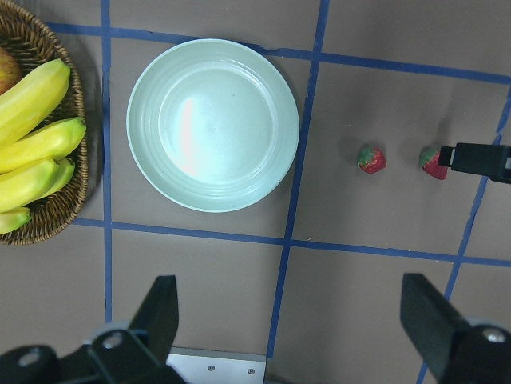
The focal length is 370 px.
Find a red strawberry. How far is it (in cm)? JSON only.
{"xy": [371, 160], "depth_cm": 43.8}
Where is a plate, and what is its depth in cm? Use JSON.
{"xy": [213, 124], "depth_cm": 44.3}
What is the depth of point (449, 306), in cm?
11.6
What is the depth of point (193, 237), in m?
0.497
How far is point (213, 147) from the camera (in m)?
0.451
